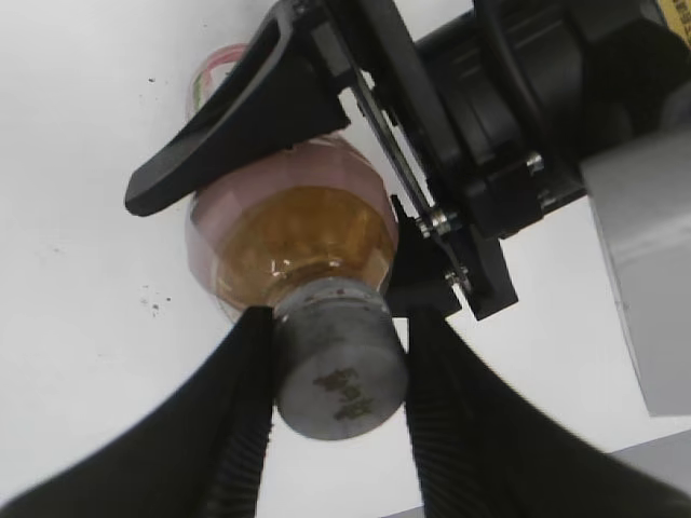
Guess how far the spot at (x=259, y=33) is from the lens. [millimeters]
153
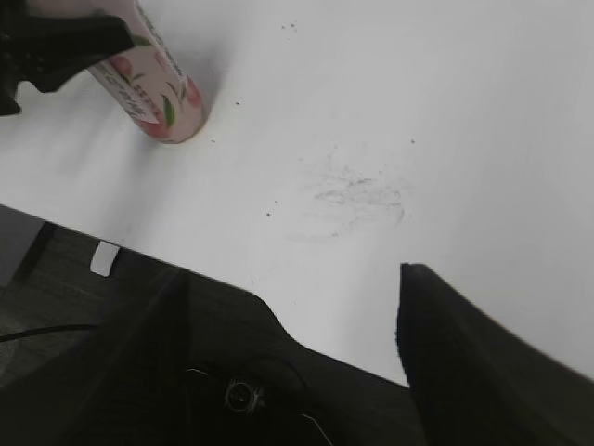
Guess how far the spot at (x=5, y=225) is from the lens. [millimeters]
1378
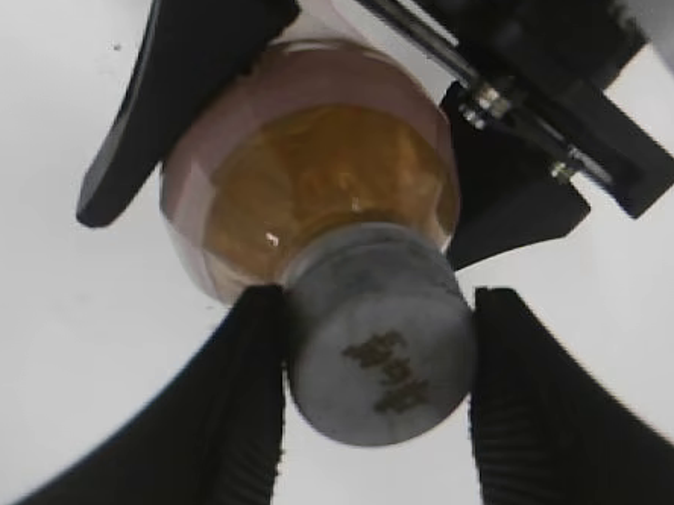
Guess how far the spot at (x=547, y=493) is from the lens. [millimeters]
79
